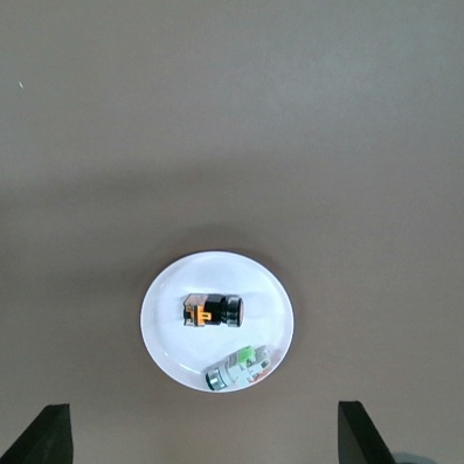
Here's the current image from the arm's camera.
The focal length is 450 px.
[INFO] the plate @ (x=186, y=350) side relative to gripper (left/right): left
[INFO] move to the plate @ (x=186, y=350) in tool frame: left by 4.5 cm / down by 11.6 cm / forward by 39.2 cm
